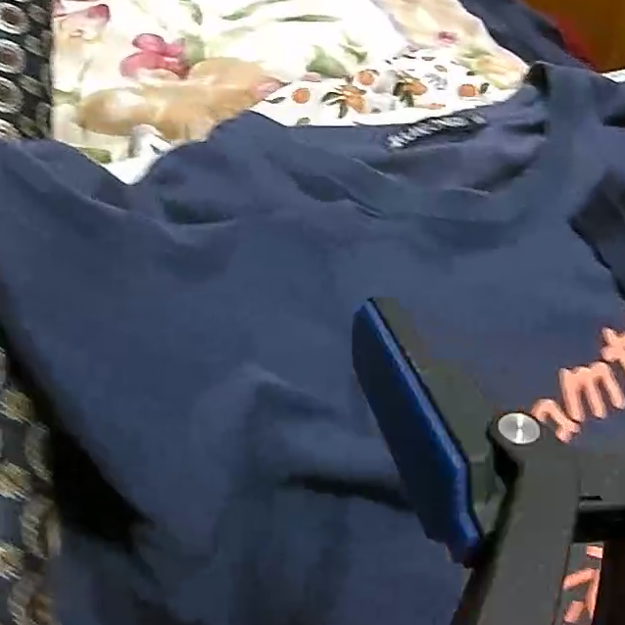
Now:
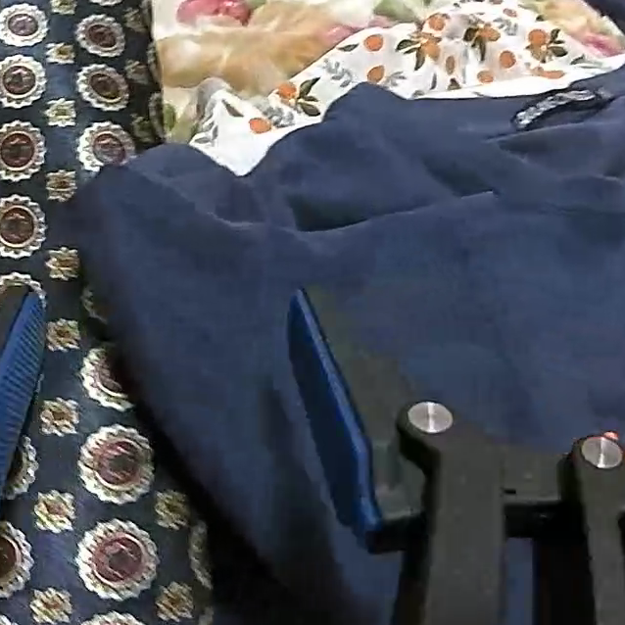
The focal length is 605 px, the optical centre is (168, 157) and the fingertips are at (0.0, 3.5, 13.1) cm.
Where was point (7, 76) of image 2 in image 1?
out of view
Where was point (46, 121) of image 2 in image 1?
out of view
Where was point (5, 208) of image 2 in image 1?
out of view
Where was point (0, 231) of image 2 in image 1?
out of view
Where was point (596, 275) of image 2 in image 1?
[459, 277]
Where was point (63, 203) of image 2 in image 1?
out of view
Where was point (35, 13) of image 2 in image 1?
out of view
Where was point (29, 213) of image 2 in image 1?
out of view
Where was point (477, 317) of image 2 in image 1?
[335, 309]
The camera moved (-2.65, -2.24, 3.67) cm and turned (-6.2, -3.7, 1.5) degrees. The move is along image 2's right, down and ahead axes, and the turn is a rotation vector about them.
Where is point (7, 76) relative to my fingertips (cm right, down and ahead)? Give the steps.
Match in image 1: out of view, so can't triangulate
Depth: about 15.4 cm
Right of the camera = (x - centre x) * depth / focal length = (7 - 168) * 15.4 / 605 = -4.1 cm
Down from the camera = (y - centre y) * depth / focal length = (76 - 157) * 15.4 / 605 = -2.1 cm
Offset = (right, down, depth) - fingertips = (-4.1, -2.1, 15.4) - (0.0, 3.5, 13.1) = (-4.1, -5.6, 2.3) cm
Between the fingers? no
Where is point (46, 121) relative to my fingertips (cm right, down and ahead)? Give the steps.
Match in image 1: out of view, so can't triangulate
Depth: about 15.1 cm
Right of the camera = (x - centre x) * depth / focal length = (46 - 168) * 15.1 / 605 = -3.0 cm
Down from the camera = (y - centre y) * depth / focal length = (121 - 157) * 15.1 / 605 = -0.9 cm
Offset = (right, down, depth) - fingertips = (-3.0, -0.9, 15.1) - (0.0, 3.5, 13.1) = (-3.0, -4.4, 2.0) cm
Between the fingers? no
